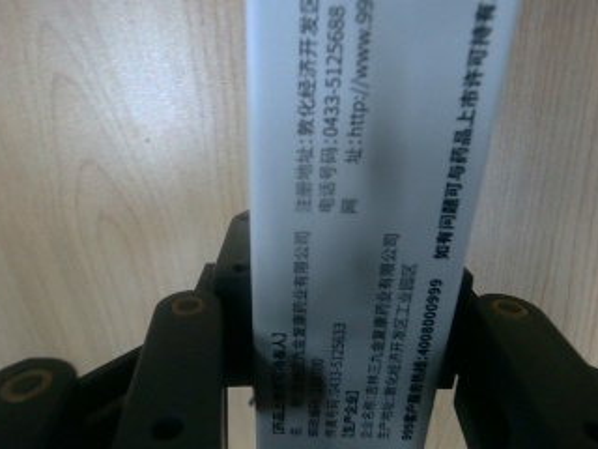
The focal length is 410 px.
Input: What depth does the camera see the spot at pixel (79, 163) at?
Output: The depth is 0.144 m.
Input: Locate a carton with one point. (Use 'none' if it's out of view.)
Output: (374, 188)
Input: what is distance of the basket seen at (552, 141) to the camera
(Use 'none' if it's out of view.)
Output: none
